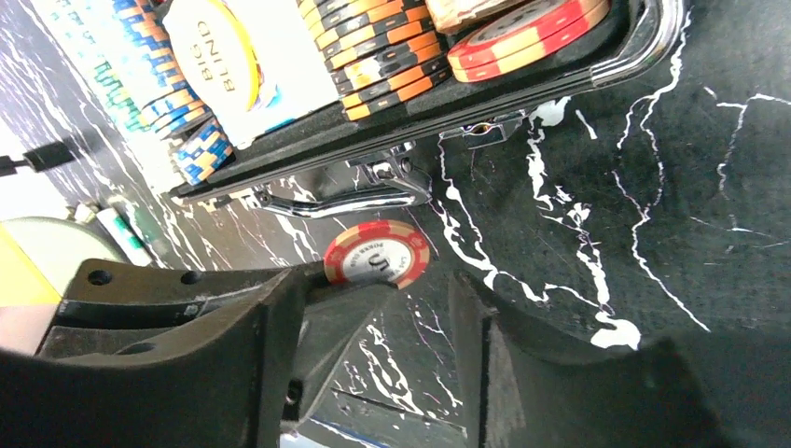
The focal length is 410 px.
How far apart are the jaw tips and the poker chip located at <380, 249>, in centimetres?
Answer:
1 cm.
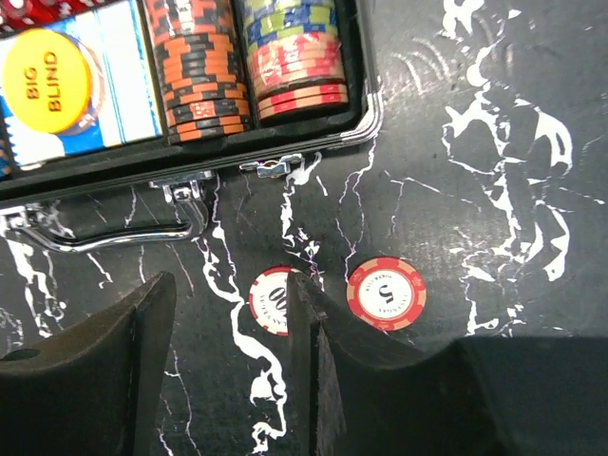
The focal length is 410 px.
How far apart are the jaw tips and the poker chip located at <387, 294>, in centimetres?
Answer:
10 cm.
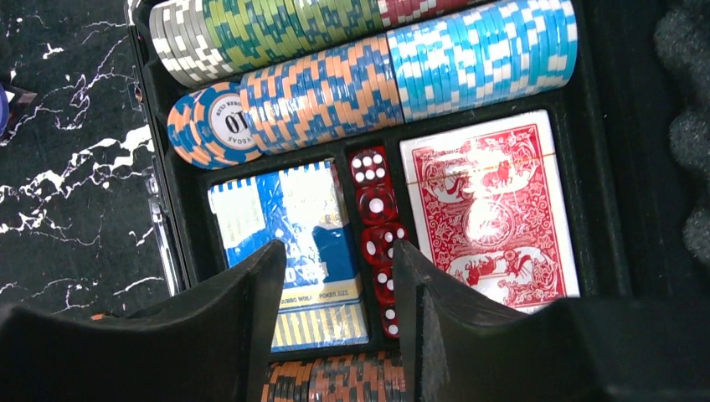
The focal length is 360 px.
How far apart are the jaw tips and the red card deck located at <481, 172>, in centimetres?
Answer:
7 cm.
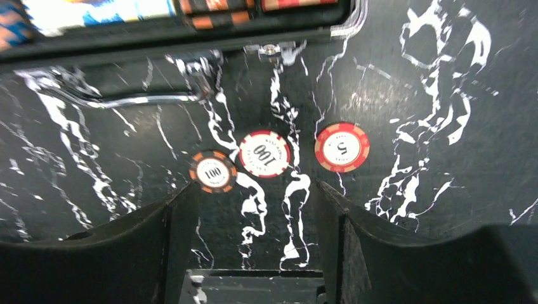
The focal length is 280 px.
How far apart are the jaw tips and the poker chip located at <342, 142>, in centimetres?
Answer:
9 cm.
